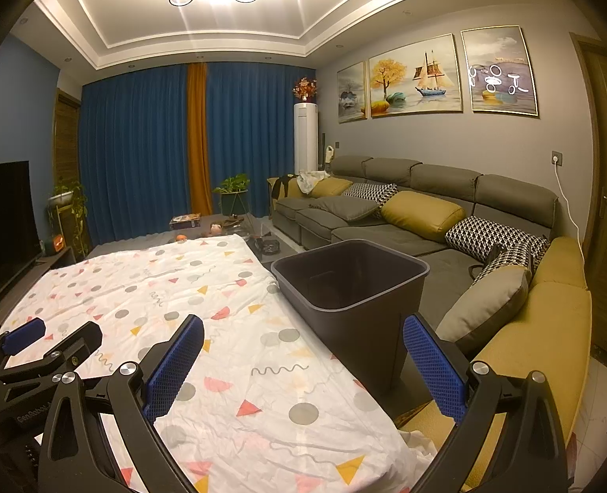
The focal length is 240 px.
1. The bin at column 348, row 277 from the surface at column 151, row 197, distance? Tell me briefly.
Somewhere around 3.31 m.
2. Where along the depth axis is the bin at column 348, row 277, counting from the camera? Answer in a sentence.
Its depth is about 0.58 m.
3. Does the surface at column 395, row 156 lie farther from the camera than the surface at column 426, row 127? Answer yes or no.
Yes
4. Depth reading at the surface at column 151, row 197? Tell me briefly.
Roughly 2.90 m from the viewpoint.
